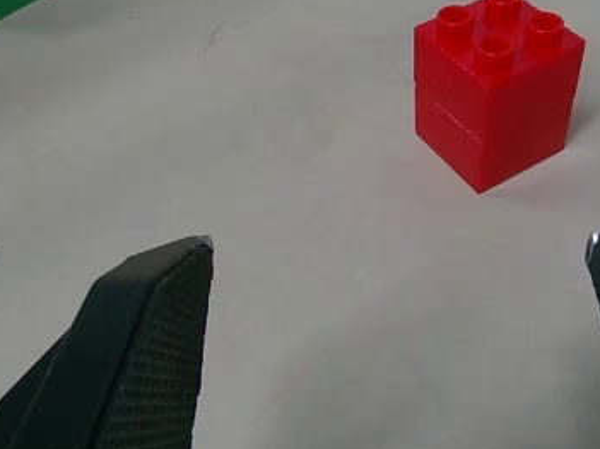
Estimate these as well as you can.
Could you tell me the width of the red cube, in cm?
Answer: 5.0 centimeters
What's the range from the camera to the red cube, in cm?
Answer: 16.0 centimeters
